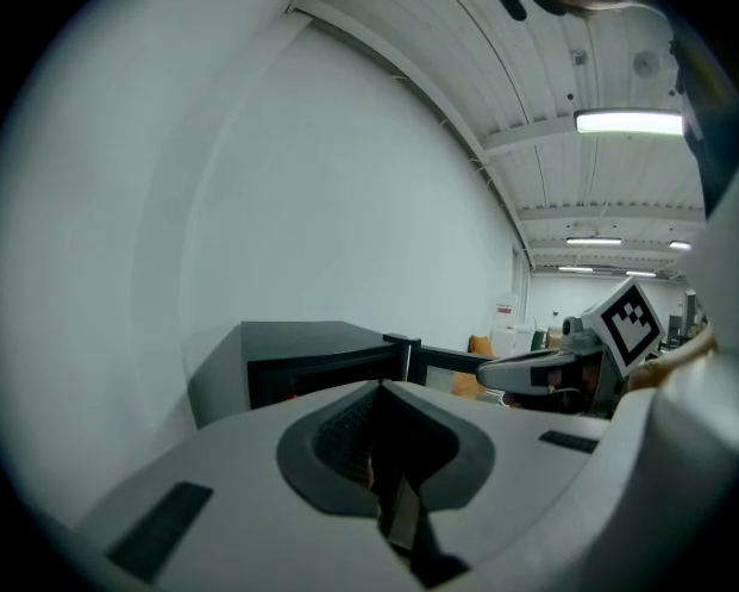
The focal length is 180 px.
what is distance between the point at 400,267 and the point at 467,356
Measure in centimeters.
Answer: 64.0 centimeters
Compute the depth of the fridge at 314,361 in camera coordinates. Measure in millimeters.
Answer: 304 millimeters
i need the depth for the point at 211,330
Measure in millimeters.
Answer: 445 millimeters
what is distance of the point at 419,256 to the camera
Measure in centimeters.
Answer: 102.6 centimeters
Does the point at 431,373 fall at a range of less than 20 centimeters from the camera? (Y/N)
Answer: N
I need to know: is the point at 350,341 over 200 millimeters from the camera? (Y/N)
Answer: Y
